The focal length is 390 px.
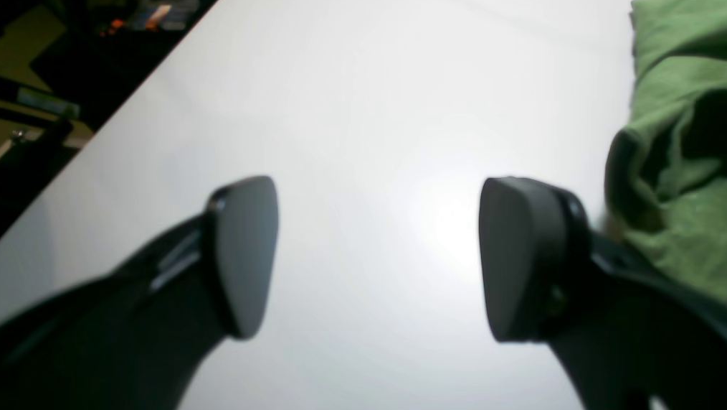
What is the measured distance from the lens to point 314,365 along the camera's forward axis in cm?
20.7

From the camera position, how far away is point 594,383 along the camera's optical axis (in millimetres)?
70

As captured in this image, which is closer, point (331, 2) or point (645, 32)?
point (645, 32)

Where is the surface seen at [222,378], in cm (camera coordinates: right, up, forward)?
(-7.6, -9.4, 21.0)

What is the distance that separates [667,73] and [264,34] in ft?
1.211

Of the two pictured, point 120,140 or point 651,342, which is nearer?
point 651,342

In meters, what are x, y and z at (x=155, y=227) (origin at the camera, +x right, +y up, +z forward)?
(-0.149, -0.017, 0.287)

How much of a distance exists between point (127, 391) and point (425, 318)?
169 millimetres

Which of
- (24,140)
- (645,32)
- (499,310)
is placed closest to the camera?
(499,310)

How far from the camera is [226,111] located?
0.359 meters

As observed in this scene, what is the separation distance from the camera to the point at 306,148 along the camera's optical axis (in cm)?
31.0

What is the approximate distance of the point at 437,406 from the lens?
183mm

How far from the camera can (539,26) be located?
0.356 m

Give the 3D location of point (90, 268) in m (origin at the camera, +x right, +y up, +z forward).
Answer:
(-0.188, -0.044, 0.275)

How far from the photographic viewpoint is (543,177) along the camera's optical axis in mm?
253

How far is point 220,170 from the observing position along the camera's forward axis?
313 mm

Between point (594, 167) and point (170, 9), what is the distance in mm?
1114

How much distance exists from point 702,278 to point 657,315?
0.192 m

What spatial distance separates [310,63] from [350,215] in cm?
18.9

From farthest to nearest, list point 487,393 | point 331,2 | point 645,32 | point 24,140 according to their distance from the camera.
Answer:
point 24,140 > point 331,2 > point 645,32 > point 487,393

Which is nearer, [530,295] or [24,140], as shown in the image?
[530,295]

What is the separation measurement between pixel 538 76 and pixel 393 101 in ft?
0.390

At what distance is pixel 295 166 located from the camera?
300 mm
